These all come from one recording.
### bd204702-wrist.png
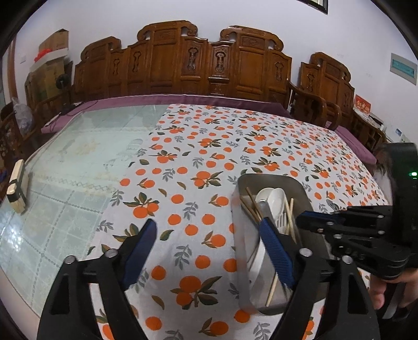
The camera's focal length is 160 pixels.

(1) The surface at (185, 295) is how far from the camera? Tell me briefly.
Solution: Looks like 16.4 centimeters.
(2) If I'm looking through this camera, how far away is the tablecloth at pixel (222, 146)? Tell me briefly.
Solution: Depth: 40.9 centimeters.
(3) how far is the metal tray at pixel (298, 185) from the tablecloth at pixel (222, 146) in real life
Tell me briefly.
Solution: About 22.0 centimeters.
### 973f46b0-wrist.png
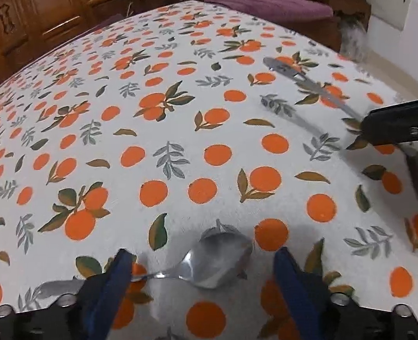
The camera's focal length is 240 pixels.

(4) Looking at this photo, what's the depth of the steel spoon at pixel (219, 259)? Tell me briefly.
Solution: The camera is 12.8 centimeters from the steel spoon at pixel (219, 259).
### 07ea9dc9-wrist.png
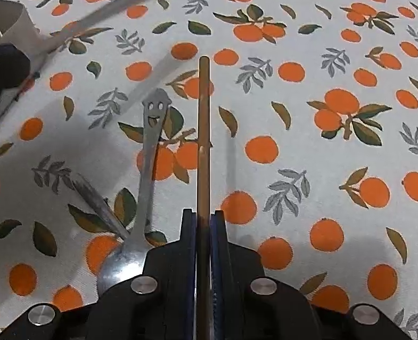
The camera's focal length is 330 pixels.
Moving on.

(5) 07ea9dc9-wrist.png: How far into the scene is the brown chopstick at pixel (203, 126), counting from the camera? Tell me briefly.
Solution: It's 14.9 centimeters away.
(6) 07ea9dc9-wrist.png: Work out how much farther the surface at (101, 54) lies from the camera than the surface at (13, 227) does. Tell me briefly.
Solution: Roughly 7.0 centimeters farther from the camera.
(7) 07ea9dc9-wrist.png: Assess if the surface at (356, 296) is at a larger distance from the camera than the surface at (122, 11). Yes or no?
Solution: No
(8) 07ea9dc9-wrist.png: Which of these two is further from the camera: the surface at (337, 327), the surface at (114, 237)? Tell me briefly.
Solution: The surface at (114, 237) is the more distant one.
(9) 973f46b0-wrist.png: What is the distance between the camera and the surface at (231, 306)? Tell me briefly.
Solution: The camera is 11.3 centimeters from the surface at (231, 306).
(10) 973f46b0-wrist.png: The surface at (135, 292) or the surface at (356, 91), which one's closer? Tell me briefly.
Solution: The surface at (135, 292) is nearer the lens.
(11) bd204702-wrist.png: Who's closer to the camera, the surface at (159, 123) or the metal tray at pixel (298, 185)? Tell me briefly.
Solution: Going with the metal tray at pixel (298, 185).
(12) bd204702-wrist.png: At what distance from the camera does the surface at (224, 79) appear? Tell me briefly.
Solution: Around 109.1 centimeters.
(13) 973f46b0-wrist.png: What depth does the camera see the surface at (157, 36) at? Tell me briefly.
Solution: About 35.9 centimeters.
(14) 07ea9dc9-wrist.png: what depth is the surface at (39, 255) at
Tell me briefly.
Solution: Somewhere near 18.0 centimeters.
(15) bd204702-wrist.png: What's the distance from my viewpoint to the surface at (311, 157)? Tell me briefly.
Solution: The camera is 42.0 centimeters from the surface at (311, 157).
